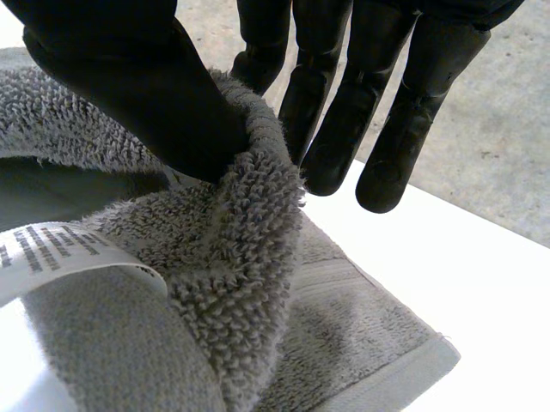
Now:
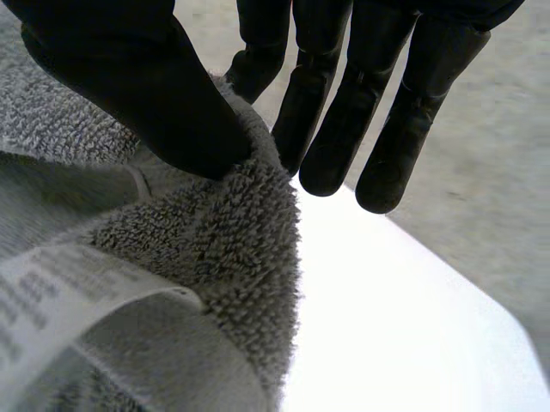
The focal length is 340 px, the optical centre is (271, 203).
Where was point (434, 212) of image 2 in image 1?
[470, 175]
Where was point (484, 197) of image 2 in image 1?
[517, 149]
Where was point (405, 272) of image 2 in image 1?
[460, 234]
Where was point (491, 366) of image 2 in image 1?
out of view
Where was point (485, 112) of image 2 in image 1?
[500, 66]
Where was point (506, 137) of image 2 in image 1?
[527, 86]
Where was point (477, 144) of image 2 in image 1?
[499, 99]
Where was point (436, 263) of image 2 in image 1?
[484, 224]
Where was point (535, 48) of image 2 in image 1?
out of view
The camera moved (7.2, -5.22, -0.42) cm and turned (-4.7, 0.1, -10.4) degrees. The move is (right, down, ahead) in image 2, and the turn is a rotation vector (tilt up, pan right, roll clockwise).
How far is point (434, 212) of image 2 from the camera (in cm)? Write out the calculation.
In image 1: (470, 175)
Lens distortion: small
With the camera's turn undone = (470, 175) rotated by (4.7, -0.1, 10.4) degrees = (475, 184)
Disparity in x = 475 − 434 = 41 px
Pixels from centre = 475 − 271 = 204 px
Depth = (focal length × move right − pixels from centre × move ahead) / disparity = (340 × 7.2 − 204 × (-0.42)) / 41 = (2448 − (-85.68)) / 41 = 2533.68 / 41 = 61.8 cm
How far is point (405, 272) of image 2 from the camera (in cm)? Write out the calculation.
In image 1: (460, 234)
Lens distortion: small
With the camera's turn undone = (460, 234) rotated by (4.7, -0.1, 10.4) degrees = (452, 239)
Disparity in x = 452 − 405 = 47 px
Pixels from centre = 452 − 271 = 181 px
Depth = (focal length × move right − pixels from centre × move ahead) / disparity = (340 × 7.2 − 181 × (-0.42)) / 47 = (2448 − (-76.02)) / 47 = 2524.02 / 47 = 53.7 cm
